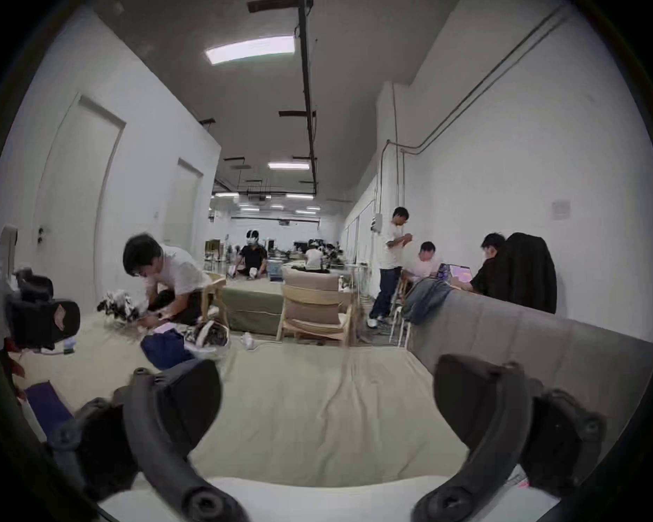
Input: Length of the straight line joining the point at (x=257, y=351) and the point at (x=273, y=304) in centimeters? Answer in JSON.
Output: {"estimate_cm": 116}
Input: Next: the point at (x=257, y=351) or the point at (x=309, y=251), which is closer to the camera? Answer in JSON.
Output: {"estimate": "point at (x=257, y=351)"}
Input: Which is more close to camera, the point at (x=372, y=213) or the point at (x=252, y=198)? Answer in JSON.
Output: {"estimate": "point at (x=372, y=213)"}
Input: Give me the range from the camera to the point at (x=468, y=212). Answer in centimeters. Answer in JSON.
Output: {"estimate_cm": 208}
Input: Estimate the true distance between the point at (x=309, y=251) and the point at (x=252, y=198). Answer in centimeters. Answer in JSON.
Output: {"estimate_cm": 475}
